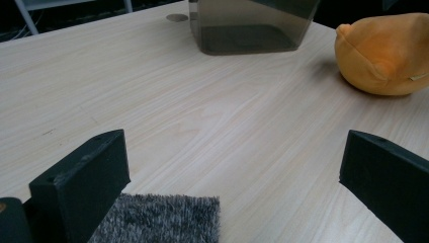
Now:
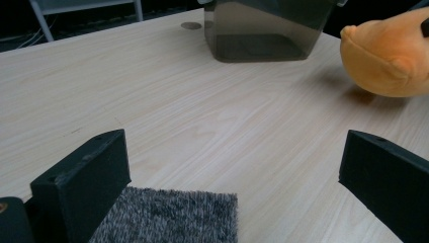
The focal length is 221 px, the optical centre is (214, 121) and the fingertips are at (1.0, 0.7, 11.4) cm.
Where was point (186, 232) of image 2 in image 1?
[162, 241]
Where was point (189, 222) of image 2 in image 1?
[165, 230]
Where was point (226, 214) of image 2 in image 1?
[206, 219]
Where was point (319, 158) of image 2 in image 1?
[309, 154]
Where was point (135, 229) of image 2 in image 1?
[105, 240]
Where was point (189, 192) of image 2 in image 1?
[168, 197]
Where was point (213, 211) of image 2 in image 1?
[193, 217]
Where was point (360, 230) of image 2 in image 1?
[352, 230]
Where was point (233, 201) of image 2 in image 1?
[214, 206]
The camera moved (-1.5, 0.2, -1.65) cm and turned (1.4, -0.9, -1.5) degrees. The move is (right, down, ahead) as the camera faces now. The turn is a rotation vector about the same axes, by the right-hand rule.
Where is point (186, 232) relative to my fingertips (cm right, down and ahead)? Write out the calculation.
In image 1: (162, 241)
Lens distortion: small
Without the rotation = (162, 241) rotated by (-1.4, 0.9, 1.5) degrees = (162, 246)
Parallax in x = 162 − 186 = -24 px
Pixels from centre = 162 − 214 = -52 px
Depth = (focal length × move right − pixels from centre × move ahead) ÷ parallax = (221 × (-1.5) − (-52) × (-1.65)) ÷ (-24) = (-331.5 − 85.8) ÷ (-24) = -417.3 ÷ (-24) = 17.4 cm
Right of the camera = (x − centre x) × depth ÷ focal length = (186 − 214) × 17.4 ÷ 221 = -2.2 cm
Down from the camera = (y − centre y) × depth ÷ focal length = (232 − 121) × 17.4 ÷ 221 = 8.7 cm
From the fingertips = (right, down, depth) − fingertips = (-2.2, 8.7, 17.4) − (1.0, 0.7, 11.4) = (-3.2, 8.0, 6.0) cm
Would closing now pinch that exact spot? no
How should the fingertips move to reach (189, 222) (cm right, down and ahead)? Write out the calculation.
In image 1: (165, 230)
Lens distortion: small
Without the rotation = (165, 230) rotated by (-1.4, 0.9, 1.5) degrees = (165, 235)
Parallax in x = 165 − 189 = -24 px
Pixels from centre = 165 − 214 = -49 px
Depth = (focal length × move right − pixels from centre × move ahead) ÷ parallax = (221 × (-1.5) − (-49) × (-1.65)) ÷ (-24) = (-331.5 − 80.85) ÷ (-24) = -412.35 ÷ (-24) = 17.2 cm
Right of the camera = (x − centre x) × depth ÷ focal length = (189 − 214) × 17.2 ÷ 221 = -1.9 cm
Down from the camera = (y − centre y) × depth ÷ focal length = (222 − 121) × 17.2 ÷ 221 = 7.9 cm
From the fingertips = (right, down, depth) − fingertips = (-1.9, 7.9, 17.2) − (1.0, 0.7, 11.4) = (-2.9, 7.2, 5.8) cm
Would closing now pinch that exact spot? no
